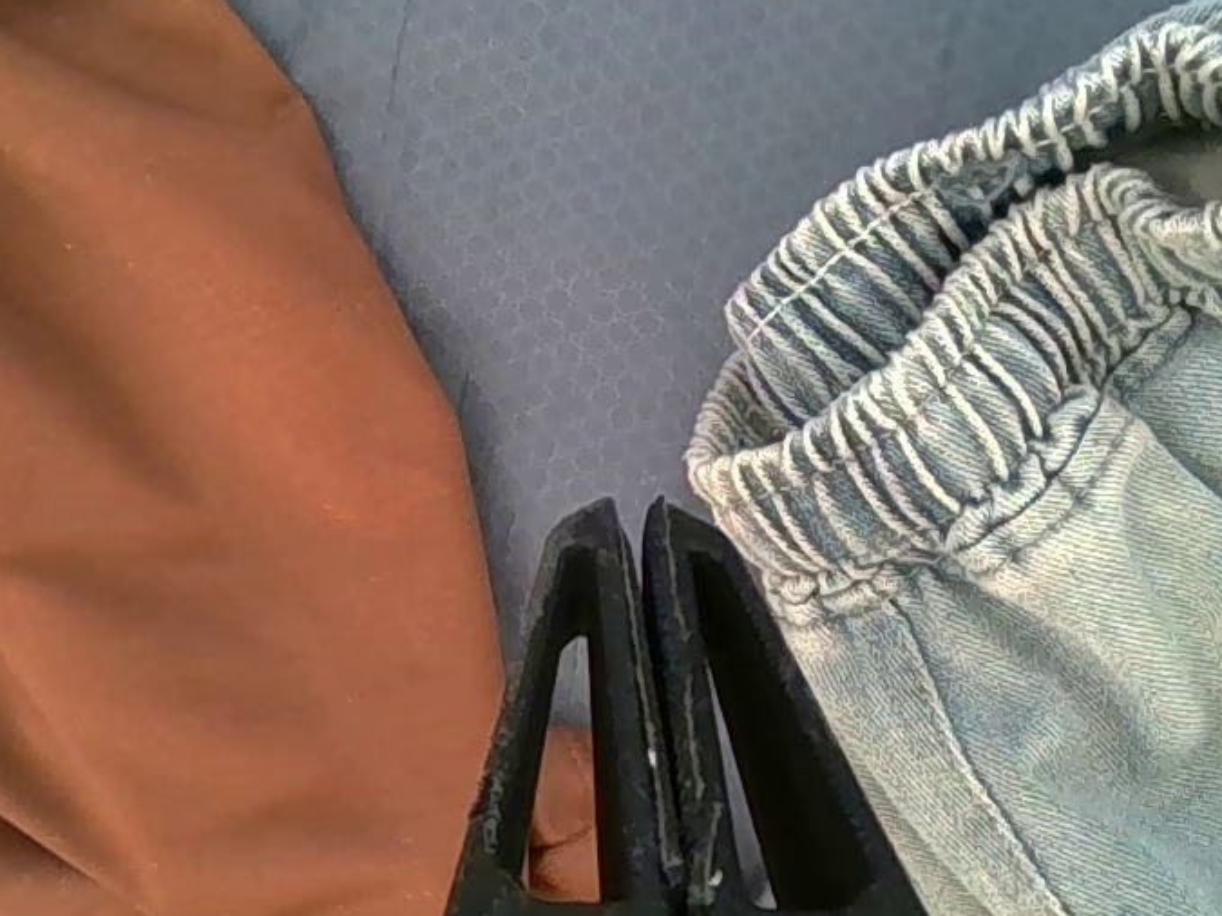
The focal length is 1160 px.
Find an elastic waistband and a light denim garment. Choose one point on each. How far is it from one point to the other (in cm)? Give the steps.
Elastic waistband: at (980, 274), depth ~ 23.5 cm
Light denim garment: at (1190, 467), depth ~ 24.8 cm
Offset in the image plane ~ 6.3 cm
Depth offset = 24.8 - 23.5 = 1.3 cm
Total distance = sqrt(offset in the image plane**2 + depth offset**2) = sqrt(6.3**2 + 1.3**2) = 6.4 cm
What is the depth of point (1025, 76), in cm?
29.5
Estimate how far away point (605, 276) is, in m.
0.32
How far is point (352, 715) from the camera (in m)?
0.32
